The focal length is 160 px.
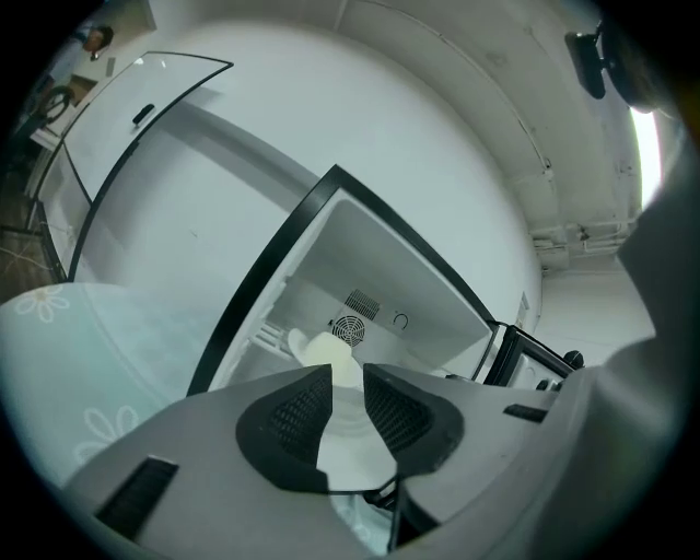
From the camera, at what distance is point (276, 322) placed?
1.116 feet

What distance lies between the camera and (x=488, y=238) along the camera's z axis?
103.7 cm

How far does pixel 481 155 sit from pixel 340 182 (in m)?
1.870

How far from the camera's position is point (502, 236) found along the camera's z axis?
1.136 metres

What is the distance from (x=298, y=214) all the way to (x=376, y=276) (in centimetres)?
22.4

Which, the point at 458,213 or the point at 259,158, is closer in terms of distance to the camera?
the point at 259,158

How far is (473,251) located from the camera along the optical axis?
3.152 feet

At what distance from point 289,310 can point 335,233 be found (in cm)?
20.3

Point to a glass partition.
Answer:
[120, 142]

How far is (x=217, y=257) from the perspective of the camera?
0.620 meters

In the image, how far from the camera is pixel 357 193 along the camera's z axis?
170 mm

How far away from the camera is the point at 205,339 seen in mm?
537

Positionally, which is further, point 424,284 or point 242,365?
point 242,365

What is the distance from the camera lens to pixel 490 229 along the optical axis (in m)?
1.053

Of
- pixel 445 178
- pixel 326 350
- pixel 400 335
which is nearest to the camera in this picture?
pixel 326 350

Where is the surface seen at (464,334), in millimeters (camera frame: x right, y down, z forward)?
(242, 116, 304)

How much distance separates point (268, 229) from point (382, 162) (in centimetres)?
64.7

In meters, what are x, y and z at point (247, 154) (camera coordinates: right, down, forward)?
(-0.531, -0.647, 0.649)
